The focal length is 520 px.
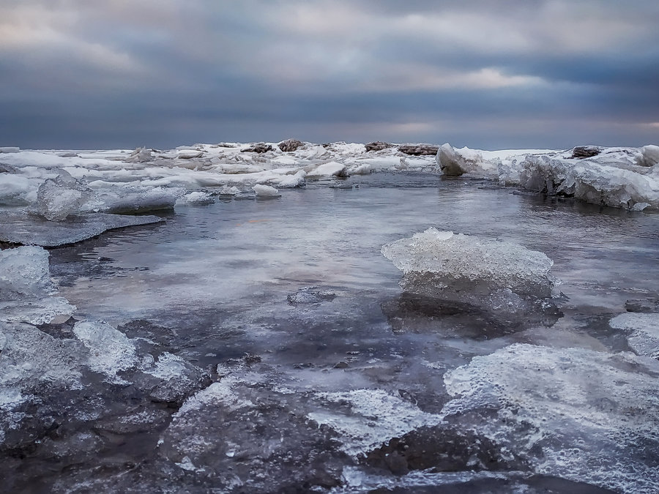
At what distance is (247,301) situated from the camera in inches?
90.1

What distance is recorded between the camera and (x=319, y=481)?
1.06 m

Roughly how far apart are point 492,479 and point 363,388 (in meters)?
0.47

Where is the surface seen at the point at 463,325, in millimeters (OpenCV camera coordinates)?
(505, 295, 1950)

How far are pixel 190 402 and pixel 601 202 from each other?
21.9ft

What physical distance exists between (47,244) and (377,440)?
3.17 meters

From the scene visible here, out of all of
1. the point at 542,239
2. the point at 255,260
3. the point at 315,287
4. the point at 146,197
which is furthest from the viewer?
the point at 146,197

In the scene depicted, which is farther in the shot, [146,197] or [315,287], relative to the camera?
[146,197]

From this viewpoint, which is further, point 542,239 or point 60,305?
point 542,239

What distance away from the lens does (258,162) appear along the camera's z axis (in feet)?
51.2

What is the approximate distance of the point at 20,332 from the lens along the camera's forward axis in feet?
5.58

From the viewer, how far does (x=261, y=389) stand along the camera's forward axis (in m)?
1.45

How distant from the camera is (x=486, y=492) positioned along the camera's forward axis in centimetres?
101

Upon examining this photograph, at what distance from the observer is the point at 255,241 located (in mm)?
3849

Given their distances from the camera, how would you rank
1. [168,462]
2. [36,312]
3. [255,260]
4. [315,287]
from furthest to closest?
[255,260] → [315,287] → [36,312] → [168,462]

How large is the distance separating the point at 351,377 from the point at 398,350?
27cm

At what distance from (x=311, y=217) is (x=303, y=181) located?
4.71m

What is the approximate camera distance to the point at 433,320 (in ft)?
6.62

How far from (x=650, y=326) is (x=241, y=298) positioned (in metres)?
1.62

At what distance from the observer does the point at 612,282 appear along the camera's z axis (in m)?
2.58

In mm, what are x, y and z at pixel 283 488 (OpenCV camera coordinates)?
(-91, 478, 1038)

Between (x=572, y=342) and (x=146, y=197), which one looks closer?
(x=572, y=342)

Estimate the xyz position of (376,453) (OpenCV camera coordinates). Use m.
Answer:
(0.11, 0.46, 1.16)
